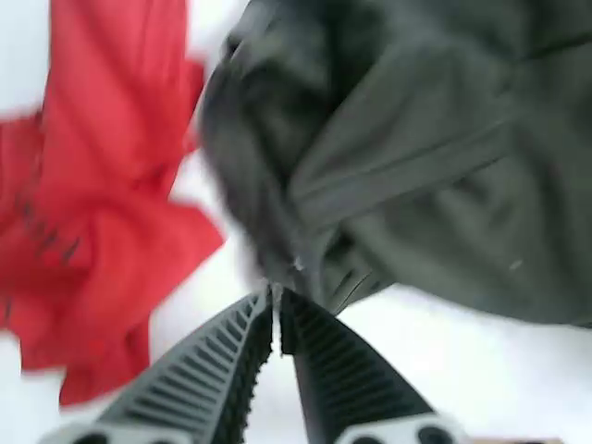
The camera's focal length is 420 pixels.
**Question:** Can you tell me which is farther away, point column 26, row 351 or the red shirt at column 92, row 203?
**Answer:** Point column 26, row 351.

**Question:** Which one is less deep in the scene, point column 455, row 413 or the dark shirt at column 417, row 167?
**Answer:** The dark shirt at column 417, row 167.

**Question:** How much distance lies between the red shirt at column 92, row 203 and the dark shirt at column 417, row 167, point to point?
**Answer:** 0.166 m.

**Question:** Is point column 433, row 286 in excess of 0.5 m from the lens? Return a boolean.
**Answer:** False

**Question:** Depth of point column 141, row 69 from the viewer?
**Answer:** 0.215 m.

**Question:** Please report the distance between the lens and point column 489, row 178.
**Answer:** 0.212 m.

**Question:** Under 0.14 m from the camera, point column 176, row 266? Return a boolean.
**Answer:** False

